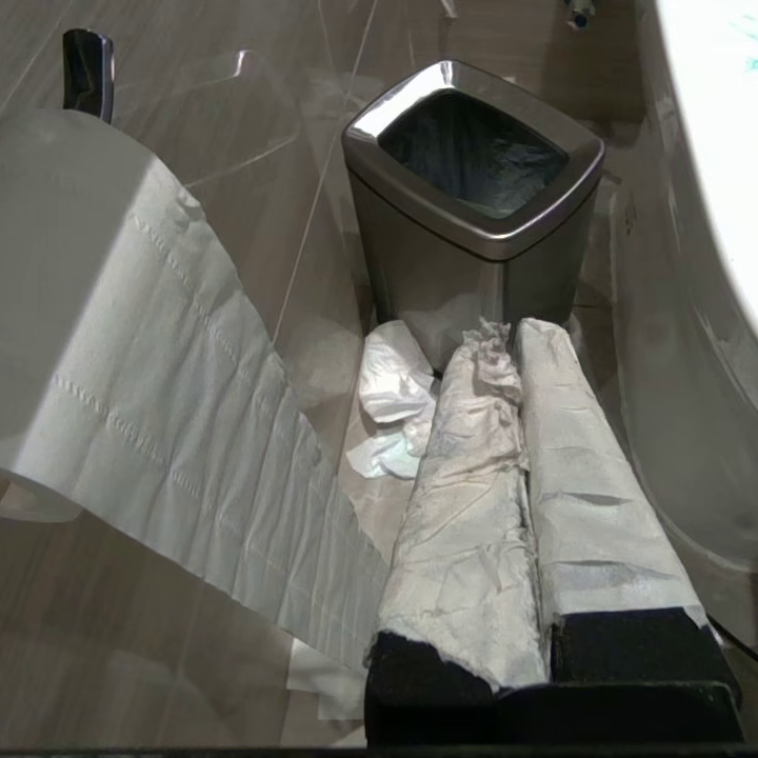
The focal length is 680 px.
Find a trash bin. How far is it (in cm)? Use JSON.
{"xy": [472, 161], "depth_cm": 76.1}
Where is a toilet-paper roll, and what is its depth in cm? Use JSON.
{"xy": [65, 364], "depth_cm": 17.8}
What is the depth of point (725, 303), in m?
0.422
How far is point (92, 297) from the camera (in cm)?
18.8
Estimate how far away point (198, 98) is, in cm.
41.0
